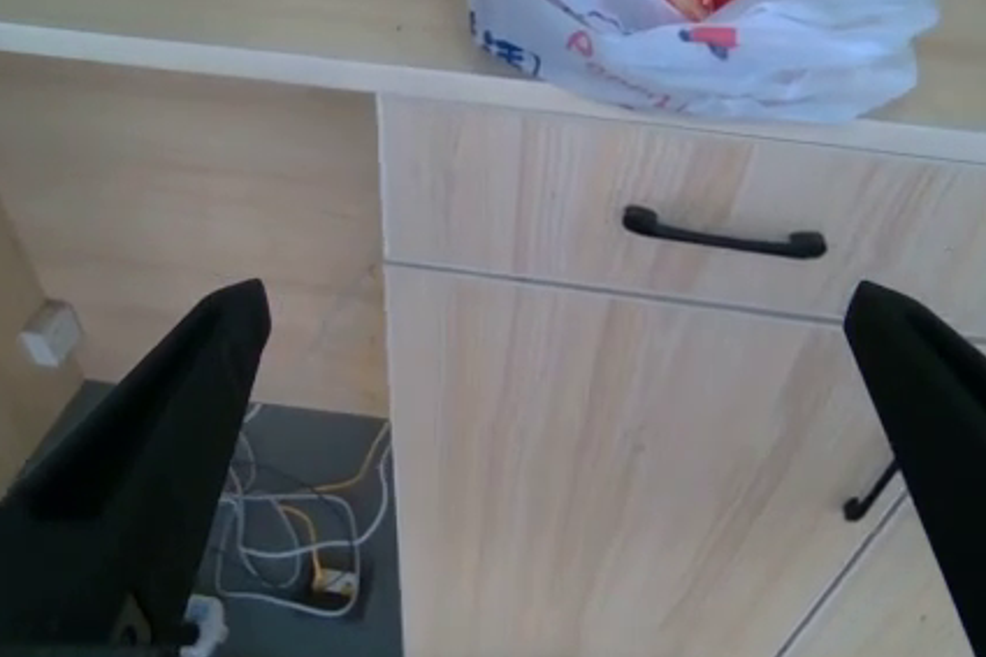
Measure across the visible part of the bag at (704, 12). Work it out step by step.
Actual size ≈ 25.1 cm
Edges: (472, 12), (938, 12)
Size in pixels = 938 - 472 = 466 px
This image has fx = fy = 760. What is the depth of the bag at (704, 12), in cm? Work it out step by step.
Distance from the camera = focal length × actual size / size in pixels = 760 × 25.1 / 466 = 40.9 cm
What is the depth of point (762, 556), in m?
0.745
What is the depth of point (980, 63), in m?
0.496
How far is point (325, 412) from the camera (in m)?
1.369
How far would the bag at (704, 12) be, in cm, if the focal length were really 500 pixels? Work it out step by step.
Distance from the camera = focal length × actual size / size in pixels = 500 × 25.1 / 466 = 26.9 cm
